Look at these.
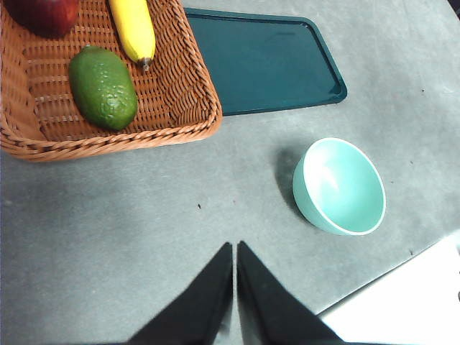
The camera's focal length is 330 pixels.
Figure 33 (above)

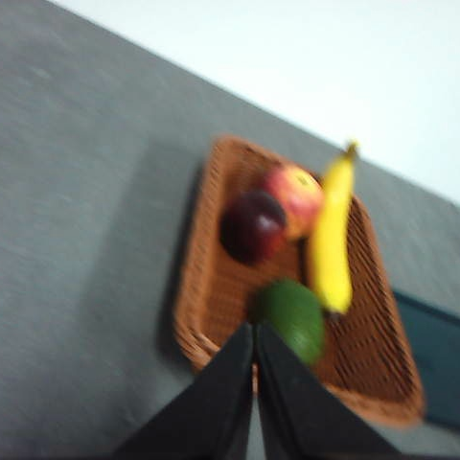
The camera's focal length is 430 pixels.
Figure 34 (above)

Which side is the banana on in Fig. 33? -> left
